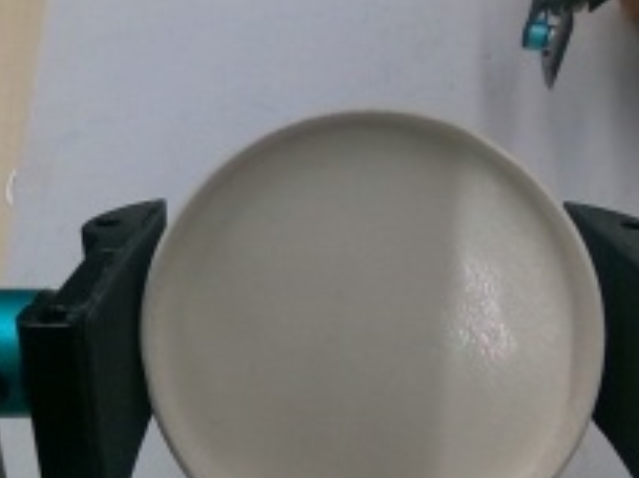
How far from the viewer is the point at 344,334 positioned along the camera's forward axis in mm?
79

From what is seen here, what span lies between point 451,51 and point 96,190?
262mm

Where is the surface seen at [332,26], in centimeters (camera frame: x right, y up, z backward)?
(0.9, 15.1, -48.9)

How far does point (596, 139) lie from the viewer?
431 mm

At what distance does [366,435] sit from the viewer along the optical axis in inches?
3.10

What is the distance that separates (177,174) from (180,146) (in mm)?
22

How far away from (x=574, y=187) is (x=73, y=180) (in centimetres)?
33.4

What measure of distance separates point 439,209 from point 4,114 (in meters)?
0.520

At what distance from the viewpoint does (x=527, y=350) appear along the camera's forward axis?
7.9 cm

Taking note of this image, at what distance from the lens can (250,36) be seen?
0.497m

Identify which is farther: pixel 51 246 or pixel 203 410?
pixel 51 246

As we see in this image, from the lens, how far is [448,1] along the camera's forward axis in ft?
1.579

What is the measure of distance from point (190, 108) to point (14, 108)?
0.149 meters

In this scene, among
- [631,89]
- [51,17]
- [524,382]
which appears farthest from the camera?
[51,17]

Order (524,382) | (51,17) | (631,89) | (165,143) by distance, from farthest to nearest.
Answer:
(51,17) > (165,143) > (631,89) > (524,382)

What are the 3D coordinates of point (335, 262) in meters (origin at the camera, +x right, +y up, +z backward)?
(0.002, -0.003, -0.079)

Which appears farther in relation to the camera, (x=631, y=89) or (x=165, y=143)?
(x=165, y=143)

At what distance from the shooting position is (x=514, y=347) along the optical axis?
0.079 m

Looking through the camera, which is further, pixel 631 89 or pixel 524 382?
pixel 631 89

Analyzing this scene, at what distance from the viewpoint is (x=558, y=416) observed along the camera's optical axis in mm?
79

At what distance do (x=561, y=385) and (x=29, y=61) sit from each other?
0.544 meters

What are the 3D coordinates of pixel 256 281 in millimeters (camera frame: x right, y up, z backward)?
(-7, -5, -79)

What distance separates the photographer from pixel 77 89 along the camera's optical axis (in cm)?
50.5
